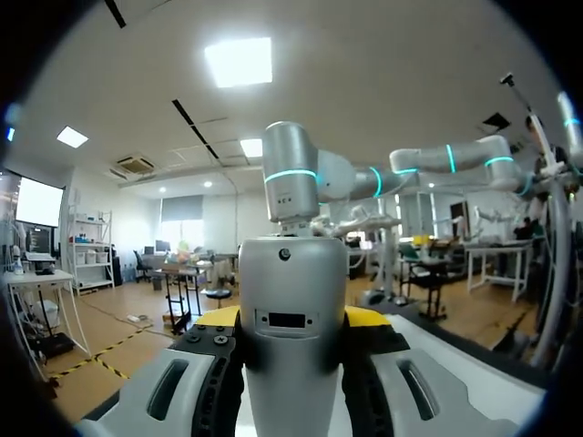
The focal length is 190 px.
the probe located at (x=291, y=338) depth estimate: 0.07 m.
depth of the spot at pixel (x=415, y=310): 1.61 m.
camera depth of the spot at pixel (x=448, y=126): 2.03 m.
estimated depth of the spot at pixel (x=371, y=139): 2.88 m.
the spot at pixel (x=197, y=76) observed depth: 1.33 m.
